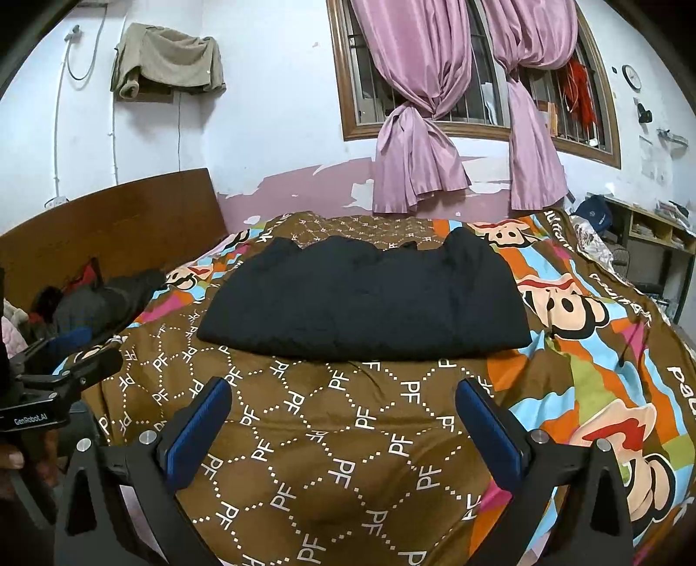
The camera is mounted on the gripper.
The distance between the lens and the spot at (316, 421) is 31.3 cm.
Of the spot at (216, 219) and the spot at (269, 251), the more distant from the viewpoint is the spot at (216, 219).
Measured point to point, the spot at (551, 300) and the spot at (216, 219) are 165.8 cm apart.
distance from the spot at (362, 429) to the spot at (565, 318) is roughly 52.0 cm
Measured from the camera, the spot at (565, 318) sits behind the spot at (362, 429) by 16.0 cm.
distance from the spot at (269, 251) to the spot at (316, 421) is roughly 36.6 cm
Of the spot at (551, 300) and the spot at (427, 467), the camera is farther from the spot at (551, 300).
